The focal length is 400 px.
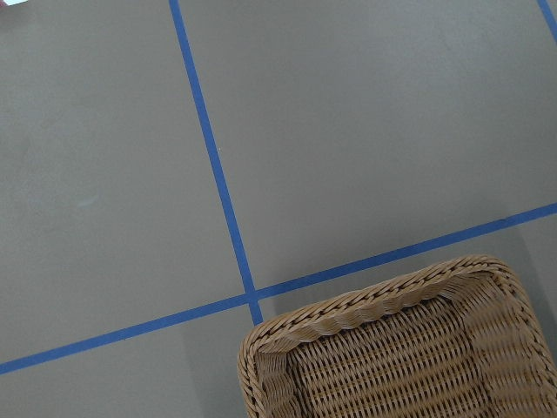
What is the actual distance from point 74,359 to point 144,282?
0.101 meters

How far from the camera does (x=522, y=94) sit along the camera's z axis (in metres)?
0.436

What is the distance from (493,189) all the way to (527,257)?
7.5 cm

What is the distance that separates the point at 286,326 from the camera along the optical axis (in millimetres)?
335

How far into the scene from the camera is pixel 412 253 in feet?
1.343

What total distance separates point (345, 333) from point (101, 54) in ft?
1.324

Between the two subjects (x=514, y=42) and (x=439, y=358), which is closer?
(x=439, y=358)

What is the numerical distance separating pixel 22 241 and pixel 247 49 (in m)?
0.319

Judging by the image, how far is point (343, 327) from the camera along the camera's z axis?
374 millimetres

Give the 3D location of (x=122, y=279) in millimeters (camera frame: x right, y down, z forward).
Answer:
(-160, 71, 414)

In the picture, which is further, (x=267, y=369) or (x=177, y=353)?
(x=177, y=353)

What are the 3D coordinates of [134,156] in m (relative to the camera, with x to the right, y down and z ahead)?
(-0.156, -0.059, 0.437)

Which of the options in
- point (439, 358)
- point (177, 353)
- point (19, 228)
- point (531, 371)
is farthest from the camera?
point (19, 228)

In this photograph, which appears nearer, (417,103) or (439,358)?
(439,358)

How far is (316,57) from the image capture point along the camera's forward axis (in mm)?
450

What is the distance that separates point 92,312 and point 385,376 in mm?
293

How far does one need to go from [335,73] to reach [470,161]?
0.172 m

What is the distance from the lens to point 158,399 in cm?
39.2

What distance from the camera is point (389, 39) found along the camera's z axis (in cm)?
45.1

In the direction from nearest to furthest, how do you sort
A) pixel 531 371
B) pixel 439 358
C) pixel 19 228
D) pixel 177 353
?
pixel 531 371
pixel 439 358
pixel 177 353
pixel 19 228

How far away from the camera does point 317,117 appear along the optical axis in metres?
0.438

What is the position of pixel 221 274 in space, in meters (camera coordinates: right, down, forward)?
(-0.058, 0.065, 0.412)

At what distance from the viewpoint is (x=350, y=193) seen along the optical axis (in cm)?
42.2
